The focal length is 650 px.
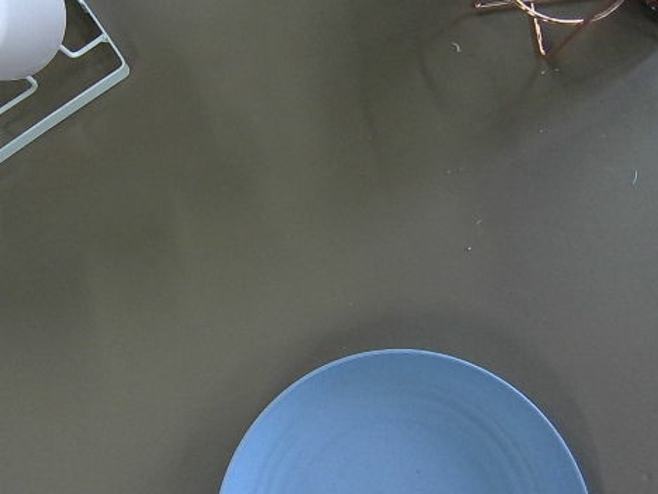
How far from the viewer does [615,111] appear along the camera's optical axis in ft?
1.49

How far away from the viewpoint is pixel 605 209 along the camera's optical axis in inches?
17.61

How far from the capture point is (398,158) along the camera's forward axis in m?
0.44

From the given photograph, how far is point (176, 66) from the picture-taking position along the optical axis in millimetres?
443

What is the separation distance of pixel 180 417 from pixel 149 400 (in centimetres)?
2.3

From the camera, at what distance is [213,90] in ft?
1.45

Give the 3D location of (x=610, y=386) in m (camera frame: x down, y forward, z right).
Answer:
(0.089, 0.435, 0.180)

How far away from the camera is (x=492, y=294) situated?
438 mm

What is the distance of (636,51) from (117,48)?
1.172ft

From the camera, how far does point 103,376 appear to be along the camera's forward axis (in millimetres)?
418

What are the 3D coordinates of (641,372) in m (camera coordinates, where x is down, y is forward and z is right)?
(0.080, 0.437, 0.200)

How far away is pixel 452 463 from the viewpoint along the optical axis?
424 mm

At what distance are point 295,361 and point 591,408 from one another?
7.51 inches

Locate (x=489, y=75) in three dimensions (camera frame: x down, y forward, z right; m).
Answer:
(-0.118, 0.453, 0.110)

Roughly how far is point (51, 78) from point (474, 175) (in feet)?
0.97

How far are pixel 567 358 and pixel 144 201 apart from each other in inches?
11.63

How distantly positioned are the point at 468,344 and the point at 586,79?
198 mm

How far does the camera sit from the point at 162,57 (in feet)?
1.45
